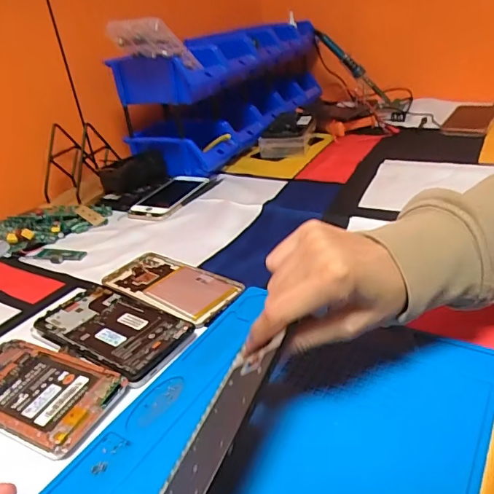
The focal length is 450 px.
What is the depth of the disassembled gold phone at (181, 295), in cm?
47.6
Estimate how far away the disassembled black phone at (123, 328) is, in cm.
41.1
